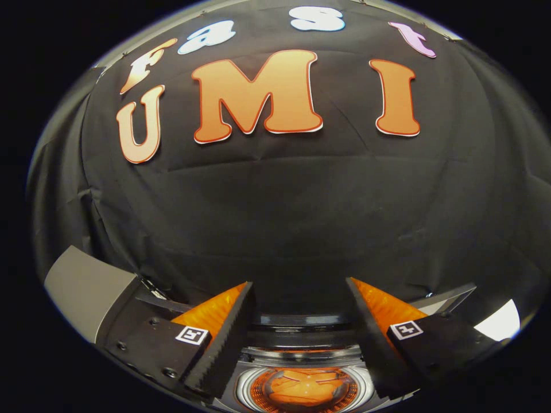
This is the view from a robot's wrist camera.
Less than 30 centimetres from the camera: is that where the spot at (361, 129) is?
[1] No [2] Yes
[1]
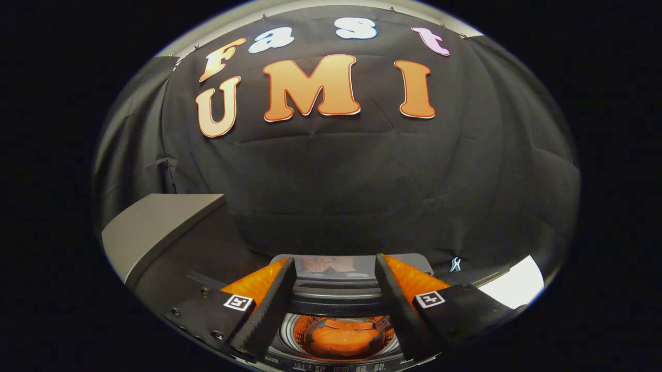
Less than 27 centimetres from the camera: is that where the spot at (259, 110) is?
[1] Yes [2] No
[2]
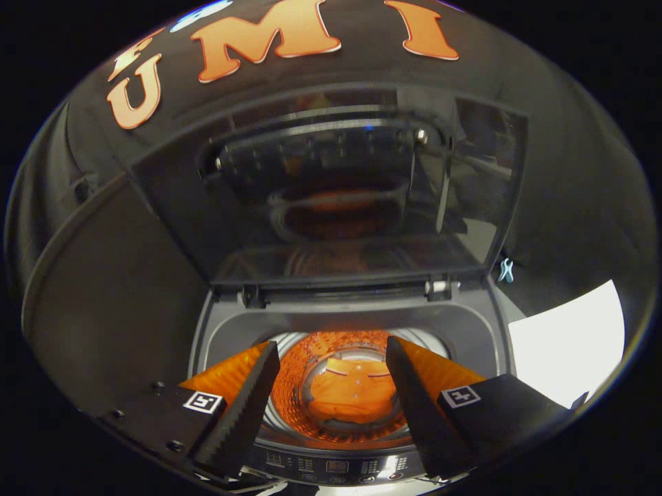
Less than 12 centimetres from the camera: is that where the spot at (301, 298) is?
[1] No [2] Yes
[1]
